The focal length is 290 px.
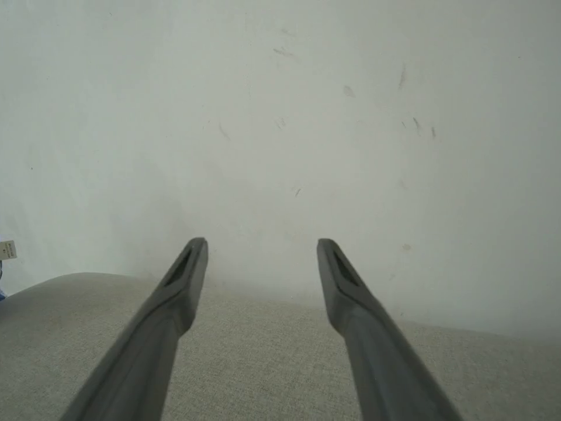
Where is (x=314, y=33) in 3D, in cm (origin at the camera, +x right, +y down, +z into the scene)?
(4.0, -21.6, 35.0)

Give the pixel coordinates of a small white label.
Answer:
(7, 251)

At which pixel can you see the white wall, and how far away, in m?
(301,117), 0.391 m

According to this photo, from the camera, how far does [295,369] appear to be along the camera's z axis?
0.873 ft

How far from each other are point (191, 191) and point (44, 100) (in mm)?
421

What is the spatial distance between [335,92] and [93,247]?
0.698 metres

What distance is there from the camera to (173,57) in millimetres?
437

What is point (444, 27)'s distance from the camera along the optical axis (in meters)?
0.300

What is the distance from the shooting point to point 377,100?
348mm

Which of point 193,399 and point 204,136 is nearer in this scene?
point 193,399

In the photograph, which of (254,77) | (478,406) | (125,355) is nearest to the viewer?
(125,355)

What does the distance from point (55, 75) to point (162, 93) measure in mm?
293

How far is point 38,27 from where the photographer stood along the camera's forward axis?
1.755 feet

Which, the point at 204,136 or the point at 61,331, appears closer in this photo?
the point at 61,331

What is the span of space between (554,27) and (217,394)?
452 millimetres

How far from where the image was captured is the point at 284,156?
0.420 m

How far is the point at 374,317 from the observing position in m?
0.073

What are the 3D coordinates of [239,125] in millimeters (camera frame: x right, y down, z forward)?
(-63, -128, 432)

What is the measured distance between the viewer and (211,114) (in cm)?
44.4
